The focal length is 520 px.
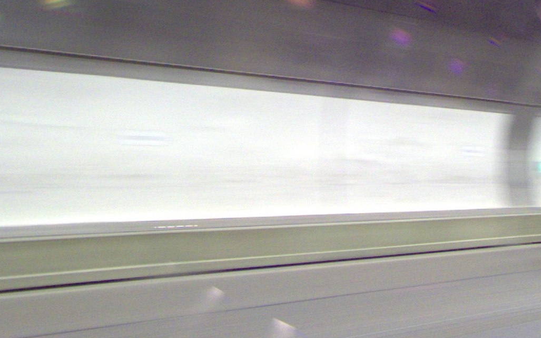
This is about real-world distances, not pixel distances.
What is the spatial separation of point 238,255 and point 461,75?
33.3 ft

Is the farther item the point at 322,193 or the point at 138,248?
the point at 322,193

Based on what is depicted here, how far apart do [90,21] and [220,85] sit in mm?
2886

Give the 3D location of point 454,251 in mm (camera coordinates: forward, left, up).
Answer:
(8137, -3006, -1315)

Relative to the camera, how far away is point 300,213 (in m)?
13.1

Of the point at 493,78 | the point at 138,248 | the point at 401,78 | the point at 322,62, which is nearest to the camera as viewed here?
the point at 138,248

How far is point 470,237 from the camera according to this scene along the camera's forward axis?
8519 millimetres

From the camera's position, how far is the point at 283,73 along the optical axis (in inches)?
498

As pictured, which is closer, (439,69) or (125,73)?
(125,73)

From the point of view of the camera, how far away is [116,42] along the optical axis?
37.0ft

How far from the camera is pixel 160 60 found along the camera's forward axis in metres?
11.7

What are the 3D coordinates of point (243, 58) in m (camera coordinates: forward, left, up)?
(12.25, 0.58, 2.44)

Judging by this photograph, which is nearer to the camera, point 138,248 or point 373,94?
point 138,248

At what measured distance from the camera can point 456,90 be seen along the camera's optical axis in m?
14.6

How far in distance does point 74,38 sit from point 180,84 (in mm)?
2196

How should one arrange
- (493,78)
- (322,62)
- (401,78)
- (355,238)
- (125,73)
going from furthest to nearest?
(493,78), (401,78), (322,62), (125,73), (355,238)

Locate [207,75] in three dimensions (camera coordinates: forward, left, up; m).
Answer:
(12.15, 1.37, 2.03)

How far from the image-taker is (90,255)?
646cm

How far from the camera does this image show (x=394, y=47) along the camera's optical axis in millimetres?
13194

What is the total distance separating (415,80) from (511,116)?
4209mm

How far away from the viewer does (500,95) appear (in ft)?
49.9

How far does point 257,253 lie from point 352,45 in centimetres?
728

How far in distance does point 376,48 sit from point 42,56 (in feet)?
24.3
